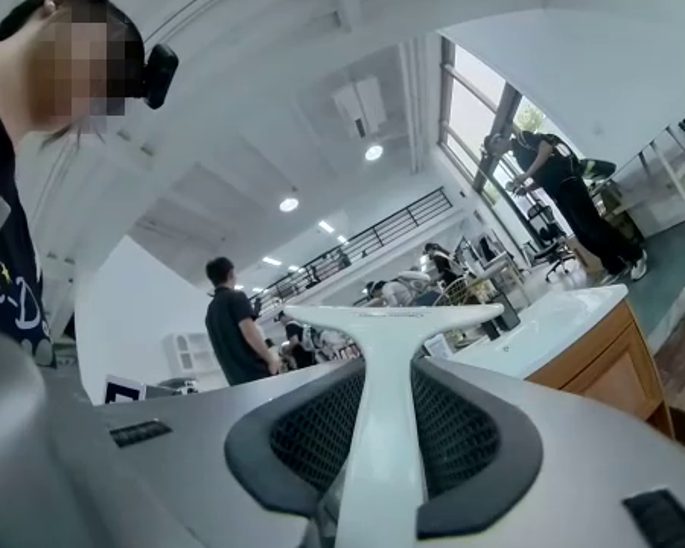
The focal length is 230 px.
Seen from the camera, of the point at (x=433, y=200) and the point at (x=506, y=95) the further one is the point at (x=433, y=200).
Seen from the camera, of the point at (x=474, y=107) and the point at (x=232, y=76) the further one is the point at (x=474, y=107).
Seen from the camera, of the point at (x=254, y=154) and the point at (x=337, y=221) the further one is the point at (x=337, y=221).
